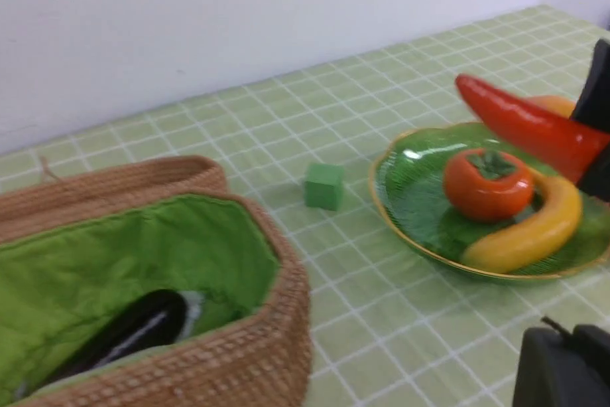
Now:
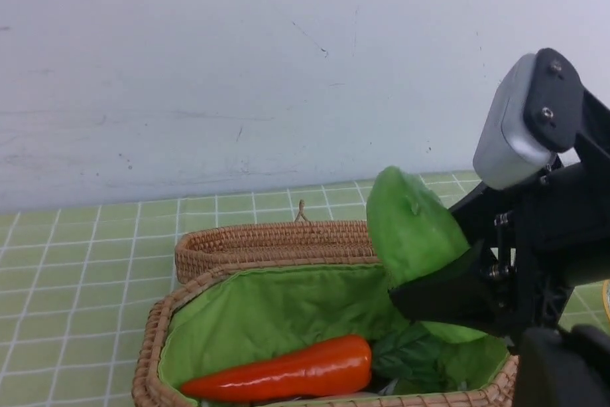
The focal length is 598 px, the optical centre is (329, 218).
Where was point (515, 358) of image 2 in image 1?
[282, 271]
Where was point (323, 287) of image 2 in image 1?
[75, 250]
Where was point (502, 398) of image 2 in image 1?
[278, 316]
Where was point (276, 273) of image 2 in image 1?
[15, 249]
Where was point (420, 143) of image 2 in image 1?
[173, 70]
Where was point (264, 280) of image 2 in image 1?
[3, 260]
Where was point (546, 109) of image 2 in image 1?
moved
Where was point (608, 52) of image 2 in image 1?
out of view
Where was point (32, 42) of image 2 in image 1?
out of view
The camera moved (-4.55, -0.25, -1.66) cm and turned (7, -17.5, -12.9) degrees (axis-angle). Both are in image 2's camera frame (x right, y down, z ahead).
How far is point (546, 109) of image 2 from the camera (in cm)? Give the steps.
In image 1: it moved, so can't triangulate
Depth by eye ≈ 23.2 cm
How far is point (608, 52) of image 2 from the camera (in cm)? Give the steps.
In image 1: out of view, so can't triangulate
Depth by eye ≈ 79.5 cm
